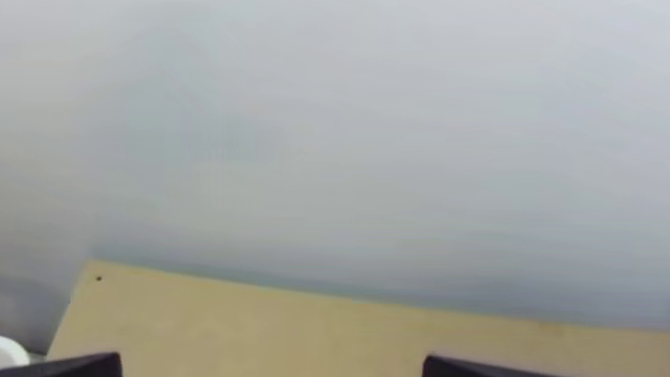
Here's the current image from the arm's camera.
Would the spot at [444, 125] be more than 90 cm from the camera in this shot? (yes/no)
No.

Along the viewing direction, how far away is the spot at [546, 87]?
48.6 cm.

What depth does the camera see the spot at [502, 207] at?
58.2 cm.

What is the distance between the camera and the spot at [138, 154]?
53.1 cm.

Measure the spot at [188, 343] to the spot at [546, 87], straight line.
46.4 cm.

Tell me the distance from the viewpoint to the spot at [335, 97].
49.7 cm.

